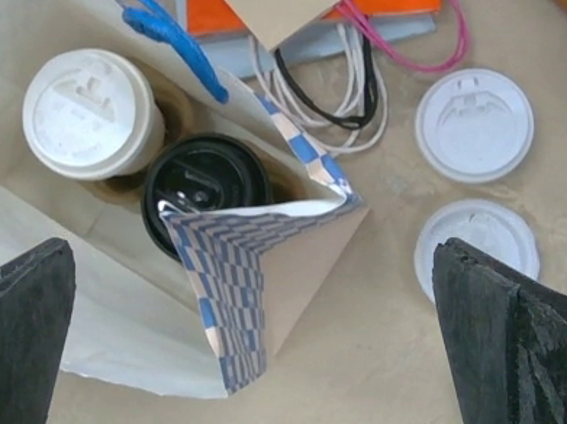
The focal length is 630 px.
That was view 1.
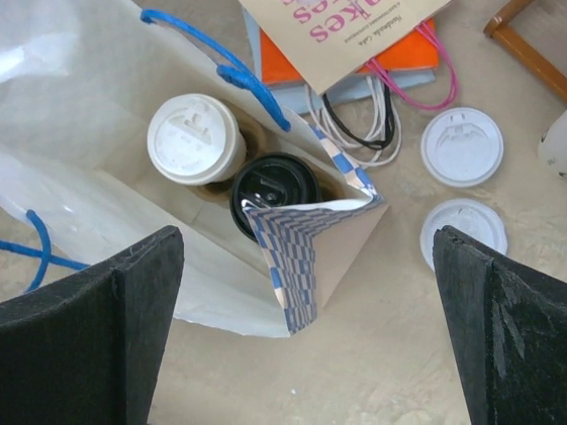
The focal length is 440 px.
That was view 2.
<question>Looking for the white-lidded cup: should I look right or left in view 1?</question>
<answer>left</answer>
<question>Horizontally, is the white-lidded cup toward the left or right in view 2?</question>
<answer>left</answer>
